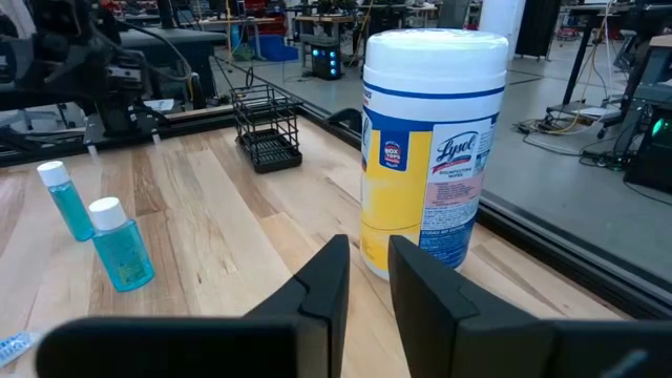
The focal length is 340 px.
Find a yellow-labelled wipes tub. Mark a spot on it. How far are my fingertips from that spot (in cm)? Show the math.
Where the fingertips would meet: pixel (369, 247), depth ≈ 10.9 cm
Yellow-labelled wipes tub: pixel (436, 158), depth ≈ 24.8 cm
Forward = object depth - fingertip depth = 24.8 - 10.9 = 13.9 cm
Right of the fingertips ≈ 6.2 cm
Down from the fingertips ≈ -4.2 cm
Straight-line distance = sqrt(forward^2 + right^2 + down^2) = sqrt(13.9^2 + 6.2^2 + (-4.2)^2) = 15.8 cm
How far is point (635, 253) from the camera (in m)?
1.67
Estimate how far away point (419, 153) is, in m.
0.25
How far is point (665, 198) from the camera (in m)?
2.12
